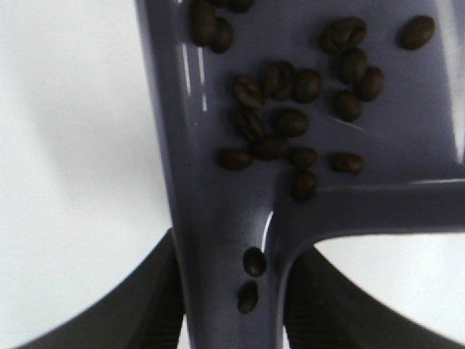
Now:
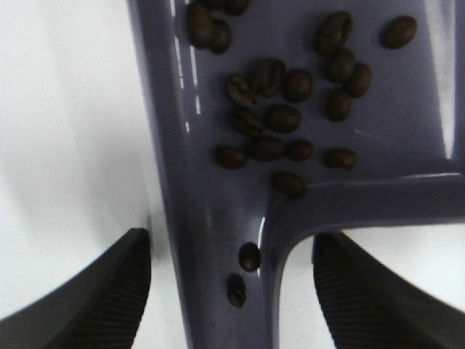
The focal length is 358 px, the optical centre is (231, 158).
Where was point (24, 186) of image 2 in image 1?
[68, 124]
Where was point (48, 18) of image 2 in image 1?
out of view
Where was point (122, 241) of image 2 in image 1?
on the gripper
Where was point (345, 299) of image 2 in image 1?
on the gripper
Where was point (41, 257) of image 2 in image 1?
[79, 194]
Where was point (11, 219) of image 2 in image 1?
[54, 156]
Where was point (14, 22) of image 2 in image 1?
out of view
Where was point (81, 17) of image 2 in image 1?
out of view
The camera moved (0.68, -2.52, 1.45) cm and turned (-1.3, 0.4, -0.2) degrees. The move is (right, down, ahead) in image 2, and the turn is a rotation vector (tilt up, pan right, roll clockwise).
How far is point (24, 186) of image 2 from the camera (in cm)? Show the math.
Match in image 1: (68, 124)
Lens distortion: small
With the camera's turn undone = (68, 124) rotated by (1.3, -0.4, 0.2) degrees = (65, 115)
Shift in y = 115 − 186 = -71 px
Pixels from centre = 115 − 158 = -43 px
Depth = (focal length × move down − pixels from centre × move ahead) ÷ shift = (358 × (-2.52) − (-43) × 1.45) ÷ (-71) = (-902.16 − (-62.35)) ÷ (-71) = -839.81 ÷ (-71) = 11.8 cm
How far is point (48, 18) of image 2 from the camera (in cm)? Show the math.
Match in image 1: out of view, so can't triangulate
Estimated depth ≈ 9.7 cm
